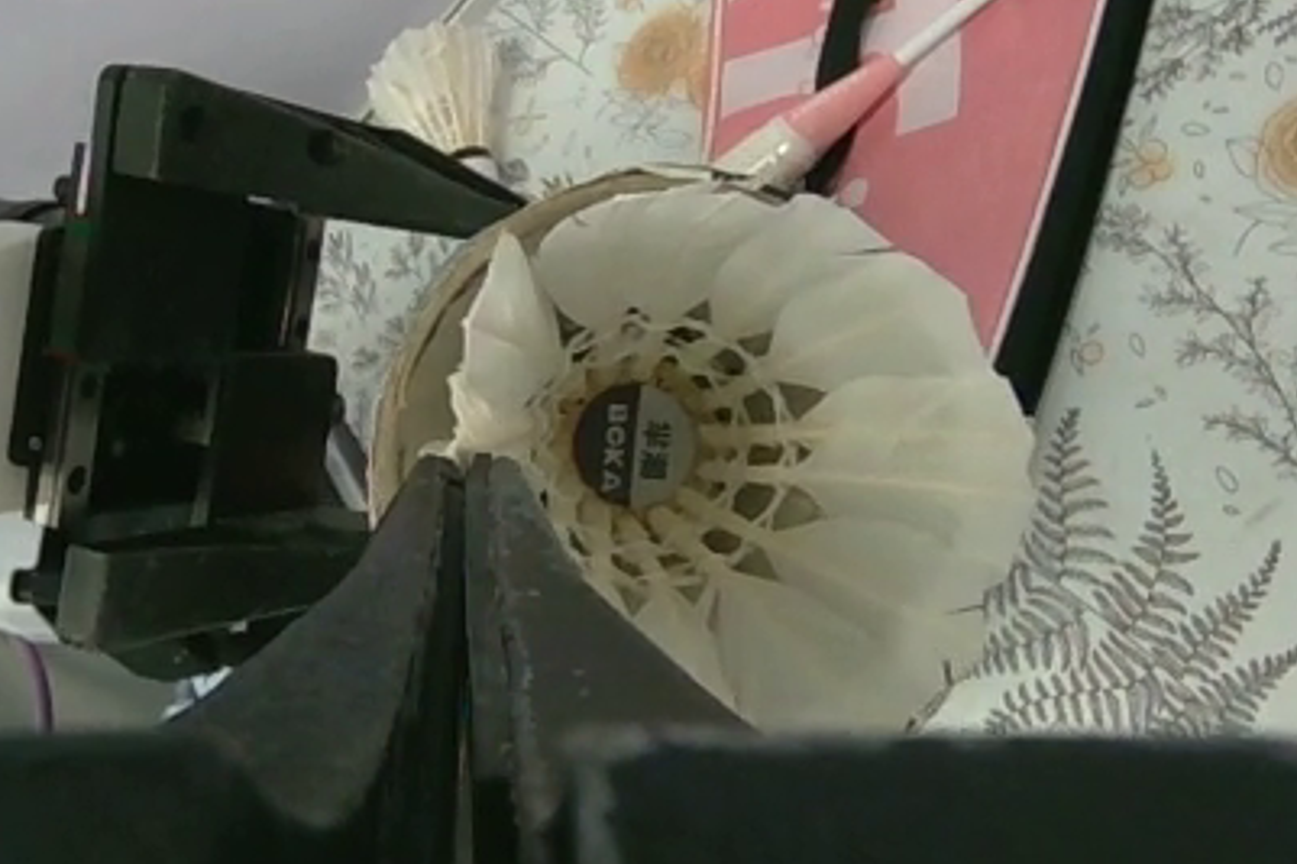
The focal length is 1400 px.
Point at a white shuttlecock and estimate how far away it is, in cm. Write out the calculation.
Location: (742, 425)
Opposite edges: (530, 236), (981, 615)
Span in pixels = sqrt((981 - 530)^2 + (615 - 236)^2) = 589 px
Actual span: about 7.1 cm
Distance = focal length * actual span / span in pixels = 1400 * 7.1 / 589 = 16.9 cm
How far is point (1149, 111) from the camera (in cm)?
46.6
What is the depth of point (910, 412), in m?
0.173
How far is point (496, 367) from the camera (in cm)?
16.1
